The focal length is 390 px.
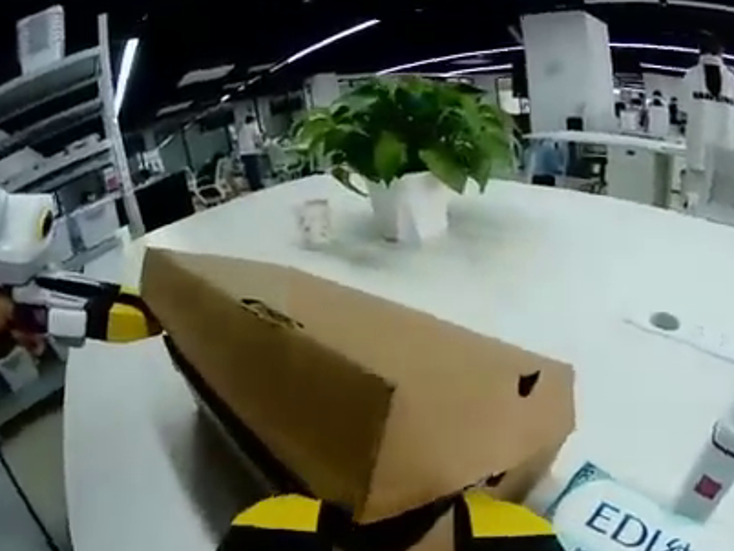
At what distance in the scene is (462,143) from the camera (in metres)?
0.591

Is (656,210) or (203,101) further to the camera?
(203,101)

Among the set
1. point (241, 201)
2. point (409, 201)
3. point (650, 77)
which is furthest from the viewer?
point (650, 77)

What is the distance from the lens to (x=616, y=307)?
39.2 cm

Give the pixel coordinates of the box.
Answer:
(360,374)

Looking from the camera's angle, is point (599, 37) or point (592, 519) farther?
point (599, 37)

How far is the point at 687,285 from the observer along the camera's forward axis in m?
0.407

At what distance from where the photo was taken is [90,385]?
1.341ft

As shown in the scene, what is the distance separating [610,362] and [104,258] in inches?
58.55

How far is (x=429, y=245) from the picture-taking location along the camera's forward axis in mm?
664

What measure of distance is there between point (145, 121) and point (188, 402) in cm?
698.5

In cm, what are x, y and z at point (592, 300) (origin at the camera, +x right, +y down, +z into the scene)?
(27.7, 2.5, 41.7)

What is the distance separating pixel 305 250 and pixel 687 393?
657 millimetres

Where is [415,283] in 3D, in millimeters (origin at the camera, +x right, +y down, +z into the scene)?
(67, 11, 530)

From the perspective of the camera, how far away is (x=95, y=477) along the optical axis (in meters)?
0.261

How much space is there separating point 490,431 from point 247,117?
7.138 metres

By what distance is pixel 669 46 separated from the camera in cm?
381.6

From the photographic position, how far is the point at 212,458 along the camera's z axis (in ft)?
0.917
